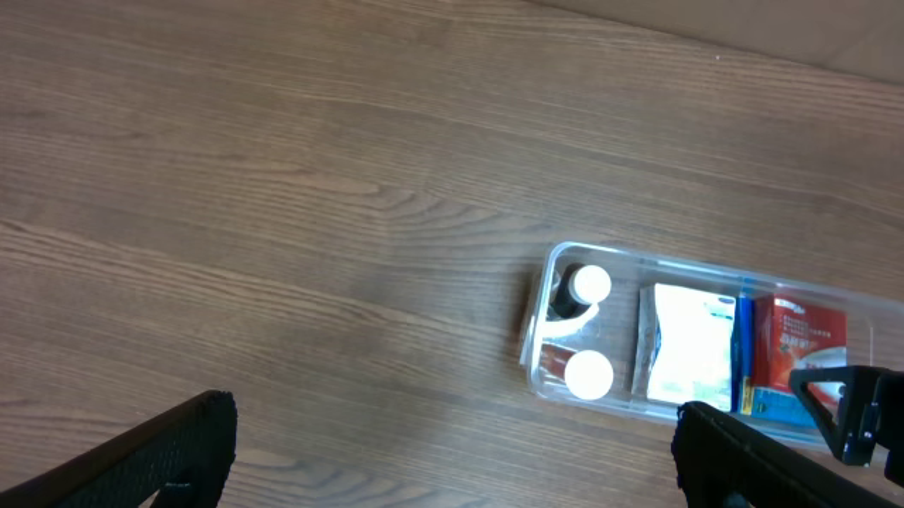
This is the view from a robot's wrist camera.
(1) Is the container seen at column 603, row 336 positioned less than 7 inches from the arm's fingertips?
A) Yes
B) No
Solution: B) No
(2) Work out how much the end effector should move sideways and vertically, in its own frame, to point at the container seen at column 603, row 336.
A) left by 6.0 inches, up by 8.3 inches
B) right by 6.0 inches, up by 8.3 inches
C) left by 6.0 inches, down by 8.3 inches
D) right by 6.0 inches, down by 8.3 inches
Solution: D) right by 6.0 inches, down by 8.3 inches
